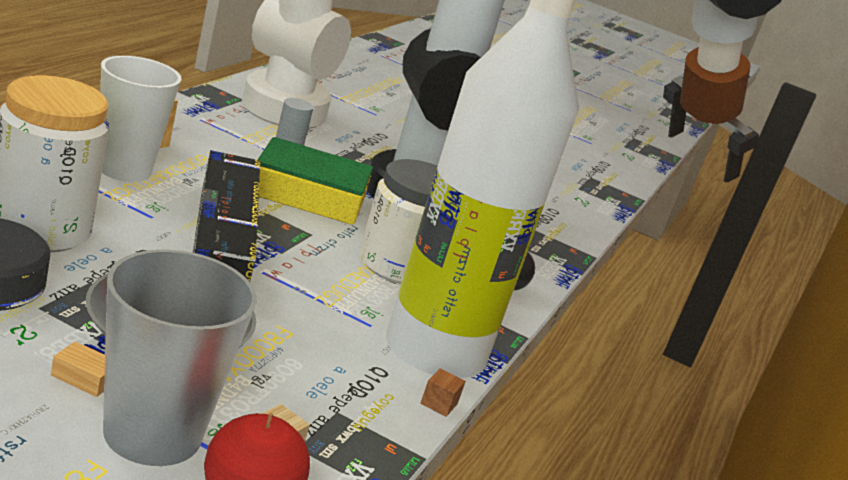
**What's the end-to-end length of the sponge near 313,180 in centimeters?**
Somewhere around 10.5 centimetres.

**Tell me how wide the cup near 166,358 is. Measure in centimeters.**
7.7 centimetres wide.

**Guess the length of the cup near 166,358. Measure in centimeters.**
around 13.5 centimetres

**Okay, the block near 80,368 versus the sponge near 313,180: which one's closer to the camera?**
The block is nearer the lens.

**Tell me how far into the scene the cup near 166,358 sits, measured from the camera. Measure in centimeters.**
Depth: 64.2 centimetres.

